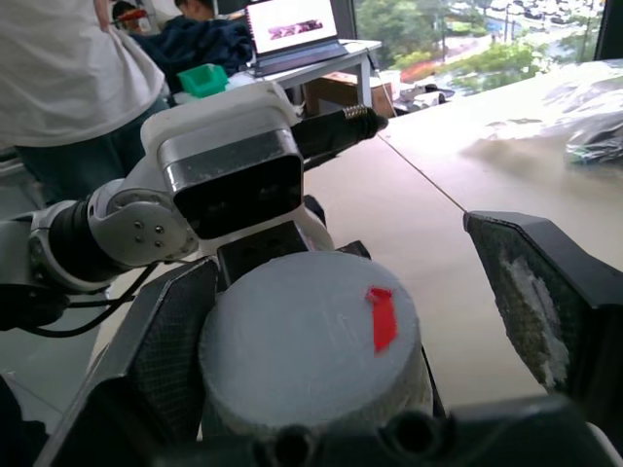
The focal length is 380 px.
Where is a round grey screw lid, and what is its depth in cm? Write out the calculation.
Position in the image: (311, 337)
Edges: (199, 362), (418, 326)
Apparent size = √((418 - 199)² + (362 - 326)²) = 222 px
Real size ≈ 4.6 cm
Depth = focal length × real size / apparent size = 380 × 4.6 / 222 = 7.9 cm
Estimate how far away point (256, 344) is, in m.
0.083
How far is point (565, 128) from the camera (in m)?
0.423
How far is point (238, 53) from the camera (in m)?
1.378
